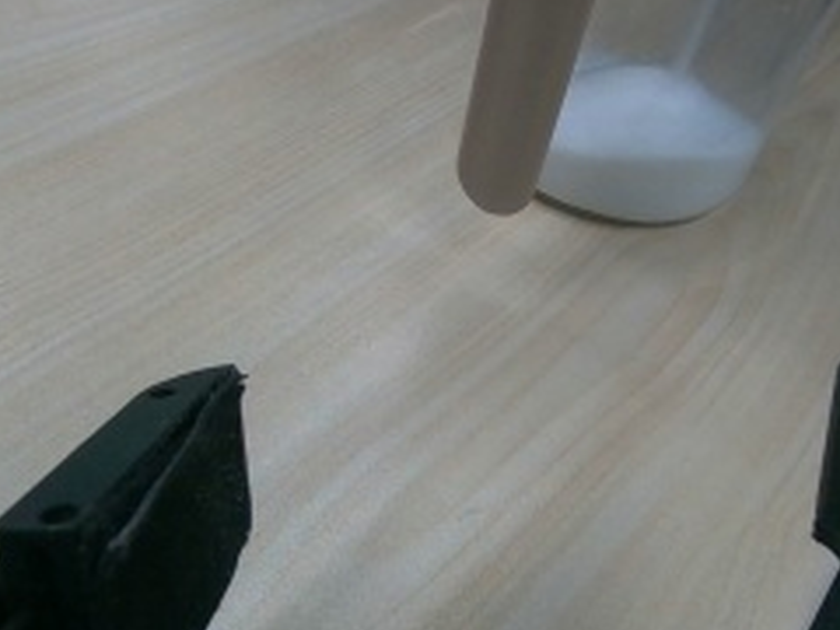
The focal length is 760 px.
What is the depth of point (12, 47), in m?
0.20
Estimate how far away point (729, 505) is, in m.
0.15
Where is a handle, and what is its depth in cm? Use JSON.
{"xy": [498, 159], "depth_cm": 14.6}
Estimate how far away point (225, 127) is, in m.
0.19
